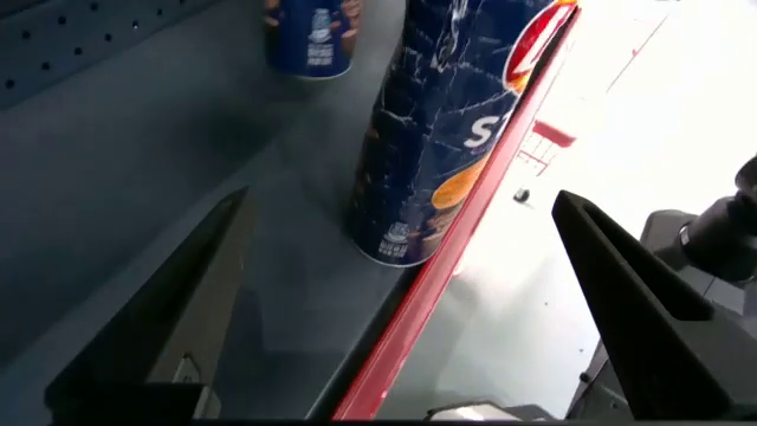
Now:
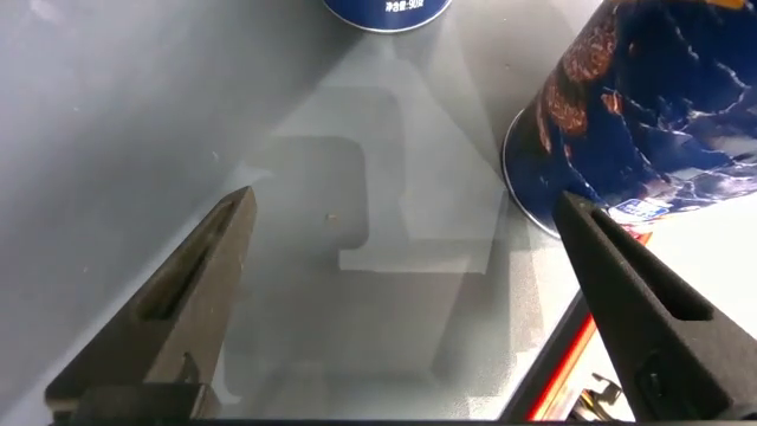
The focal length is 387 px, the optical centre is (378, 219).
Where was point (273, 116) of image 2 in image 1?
[209, 180]
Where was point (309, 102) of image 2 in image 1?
[234, 172]
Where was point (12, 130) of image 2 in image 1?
[8, 184]
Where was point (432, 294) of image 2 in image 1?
[309, 285]
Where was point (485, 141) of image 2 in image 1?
[346, 197]
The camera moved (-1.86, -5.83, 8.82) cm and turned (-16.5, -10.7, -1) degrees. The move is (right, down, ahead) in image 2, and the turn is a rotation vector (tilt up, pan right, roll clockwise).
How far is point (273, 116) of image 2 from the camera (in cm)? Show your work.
Same point in image 1: (209, 180)
Lens distortion: small
With the camera's turn undone = (209, 180) rotated by (16.5, 10.7, 1) degrees = (283, 64)
Shift in y = 64 - 116 = -52 px
Pixels from centre = 64 - 219 = -155 px
Depth = (focal length * move down - pixels from centre * move ahead) / shift = (387 * (-5.83) - (-155) * 8.82) / (-52) = (-2256.21 - (-1367.1)) / (-52) = -889.11 / (-52) = 17.1 cm
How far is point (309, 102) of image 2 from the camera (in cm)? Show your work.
Same point in image 1: (234, 172)
Lens distortion: small
With the camera's turn undone = (234, 172) rotated by (16.5, 10.7, 1) degrees = (306, 55)
Shift in y = 55 - 102 = -47 px
Pixels from centre = 55 - 219 = -164 px
Depth = (focal length * move down - pixels from centre * move ahead) / shift = (387 * (-5.83) - (-164) * 8.82) / (-47) = (-2256.21 - (-1446.48)) / (-47) = -809.73 / (-47) = 17.2 cm
